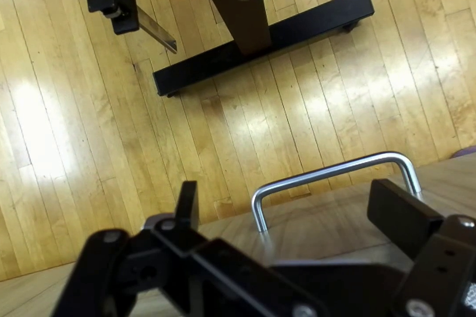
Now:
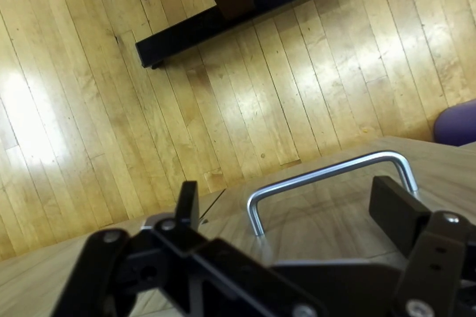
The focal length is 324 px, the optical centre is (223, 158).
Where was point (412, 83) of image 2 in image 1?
[425, 124]
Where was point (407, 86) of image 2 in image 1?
[420, 126]
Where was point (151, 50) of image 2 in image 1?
[167, 80]
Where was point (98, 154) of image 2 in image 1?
[109, 178]
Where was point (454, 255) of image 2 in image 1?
on the gripper
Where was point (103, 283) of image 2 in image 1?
on the gripper
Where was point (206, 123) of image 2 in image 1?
[218, 152]
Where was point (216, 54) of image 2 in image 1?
[231, 86]
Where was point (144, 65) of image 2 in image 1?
[159, 93]
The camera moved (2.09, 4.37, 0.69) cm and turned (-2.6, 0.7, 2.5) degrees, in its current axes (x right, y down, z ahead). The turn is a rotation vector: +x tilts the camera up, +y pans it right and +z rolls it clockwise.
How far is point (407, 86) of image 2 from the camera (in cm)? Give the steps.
Same point in image 1: (420, 126)
Lens distortion: small
Corrected for the turn = (420, 126) rotated by (2.6, -0.7, -2.5) degrees = (414, 103)
Parallax in y = 103 - 86 = 17 px
Pixels from centre = 103 - 158 = -55 px
Depth = (focal length * move down - pixels from centre * move ahead) / parallax = (324 * 4.37 - (-55) * 0.69) / 17 = (1415.88 - (-37.95)) / 17 = 1453.83 / 17 = 85.5 cm
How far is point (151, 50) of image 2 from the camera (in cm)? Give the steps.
Same point in image 1: (167, 80)
Lens distortion: small
Corrected for the turn = (167, 80) rotated by (2.6, -0.7, -2.5) degrees = (158, 67)
Parallax in y = 67 - 50 = 17 px
Pixels from centre = 67 - 158 = -91 px
Depth = (focal length * move down - pixels from centre * move ahead) / parallax = (324 * 4.37 - (-91) * 0.69) / 17 = (1415.88 - (-62.79)) / 17 = 1478.67 / 17 = 87.0 cm
